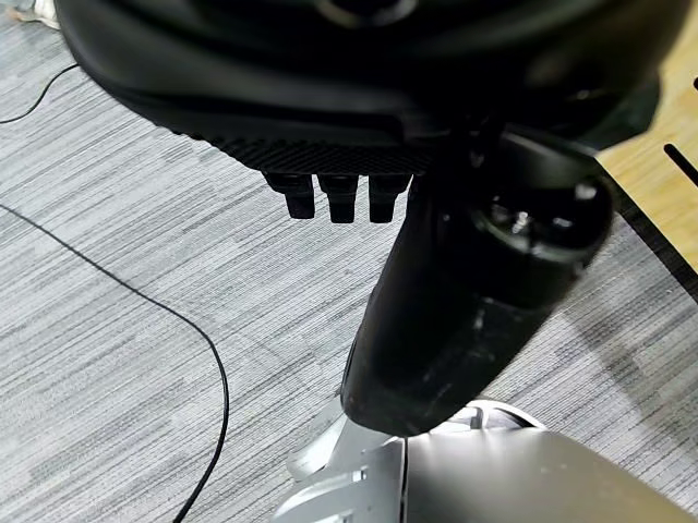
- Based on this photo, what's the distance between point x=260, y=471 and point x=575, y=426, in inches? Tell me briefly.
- Close to 21.1 inches.
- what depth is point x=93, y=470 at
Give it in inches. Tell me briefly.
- Point x=93, y=470 sits about 22.7 inches away.
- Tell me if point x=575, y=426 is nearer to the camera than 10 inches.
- no
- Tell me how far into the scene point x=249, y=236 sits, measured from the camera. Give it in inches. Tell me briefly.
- 26.5 inches from the camera.
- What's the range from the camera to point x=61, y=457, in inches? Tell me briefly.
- The depth is 23.0 inches.
